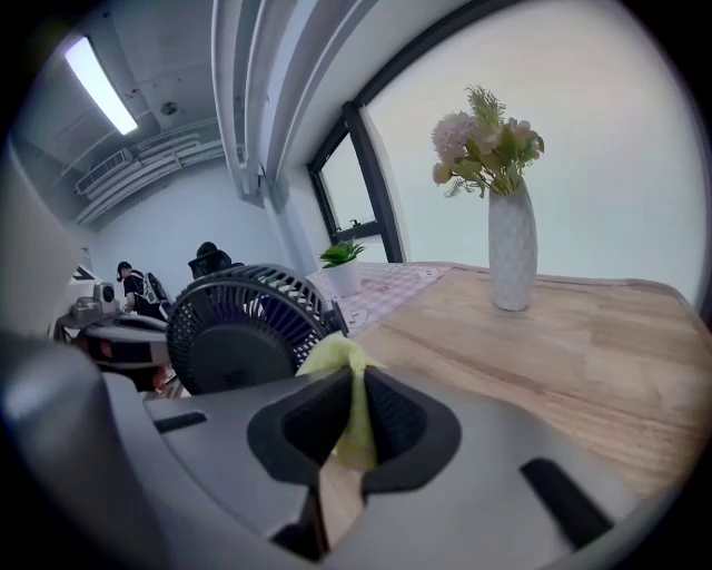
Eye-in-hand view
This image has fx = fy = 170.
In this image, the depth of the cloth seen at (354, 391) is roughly 0.10 m.
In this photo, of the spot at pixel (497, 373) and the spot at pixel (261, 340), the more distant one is the spot at pixel (497, 373).
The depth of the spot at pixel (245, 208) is 2.15 m.
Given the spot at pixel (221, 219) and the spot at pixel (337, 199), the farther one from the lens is the spot at pixel (221, 219).
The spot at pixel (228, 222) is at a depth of 2.07 m.
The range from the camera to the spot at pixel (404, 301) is 0.36 m.
